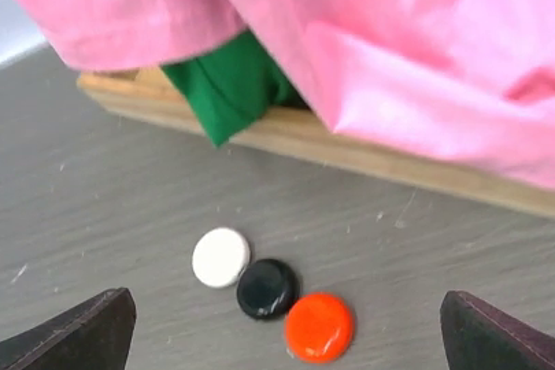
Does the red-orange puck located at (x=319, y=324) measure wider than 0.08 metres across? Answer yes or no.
no
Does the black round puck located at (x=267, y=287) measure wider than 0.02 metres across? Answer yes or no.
yes
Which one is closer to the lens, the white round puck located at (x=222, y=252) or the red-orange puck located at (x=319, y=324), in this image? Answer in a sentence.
Measured from the camera, the closer of the white round puck located at (x=222, y=252) and the red-orange puck located at (x=319, y=324) is the red-orange puck.
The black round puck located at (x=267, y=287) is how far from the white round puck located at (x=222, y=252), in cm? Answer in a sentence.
The real-world distance between the white round puck located at (x=222, y=252) and the black round puck located at (x=267, y=287) is approximately 5.5 centimetres.
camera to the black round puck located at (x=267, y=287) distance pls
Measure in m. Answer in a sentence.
The camera sees the black round puck located at (x=267, y=287) at a depth of 0.403 metres.
